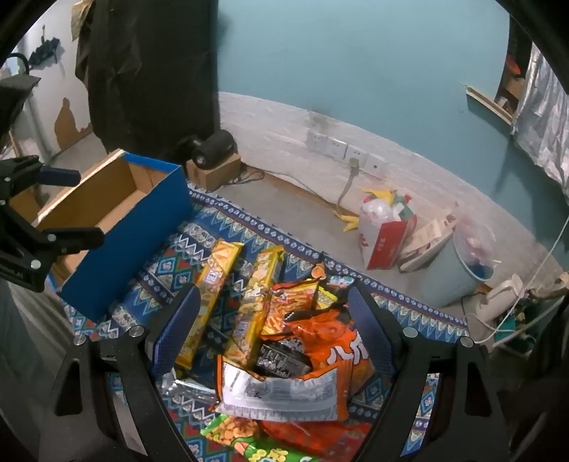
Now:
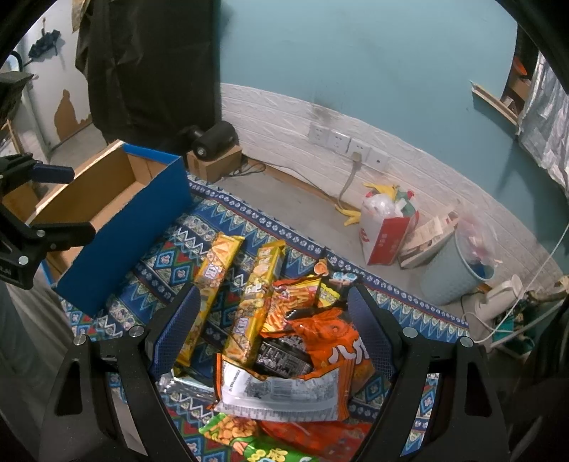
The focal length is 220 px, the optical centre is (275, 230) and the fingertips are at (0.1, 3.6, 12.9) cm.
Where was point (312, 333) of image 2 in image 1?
[310, 334]
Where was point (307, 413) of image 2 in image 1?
[306, 413]
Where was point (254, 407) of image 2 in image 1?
[254, 407]
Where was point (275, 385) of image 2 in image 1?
[275, 385]
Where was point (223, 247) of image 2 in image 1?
[223, 253]
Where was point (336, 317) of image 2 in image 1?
[333, 318]
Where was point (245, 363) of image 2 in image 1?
[245, 365]
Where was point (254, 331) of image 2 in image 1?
[254, 334]
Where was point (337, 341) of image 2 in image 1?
[335, 342]
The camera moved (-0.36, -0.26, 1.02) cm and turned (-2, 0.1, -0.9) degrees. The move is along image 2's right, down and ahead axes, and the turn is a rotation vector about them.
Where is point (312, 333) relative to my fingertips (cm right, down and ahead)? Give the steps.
Match in image 1: (310, 334)
Lens distortion: small
Without the rotation = (310, 334) rotated by (2, -0.1, 0.9) degrees = (308, 325)
Shift in y = 325 − 333 = -8 px, too small to triangulate
Estimated depth ≈ 22.3 cm
Right of the camera ≈ 4.1 cm
Down from the camera ≈ 11.5 cm
Offset = (right, down, depth) − fingertips = (4.1, 11.5, 22.3) − (0.1, 3.6, 12.9) = (4.0, 7.9, 9.4) cm
Between the fingers? no
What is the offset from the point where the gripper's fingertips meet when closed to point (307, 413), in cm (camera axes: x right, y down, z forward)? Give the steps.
Match in image 1: (306, 413)
Lens distortion: too large to triangulate
Estimated depth ≈ 17.2 cm
Right of the camera ≈ 3.4 cm
Down from the camera ≈ 19.6 cm
Offset = (right, down, depth) − fingertips = (3.4, 19.6, 17.2) − (0.1, 3.6, 12.9) = (3.3, 16.0, 4.3) cm
Between the fingers? no
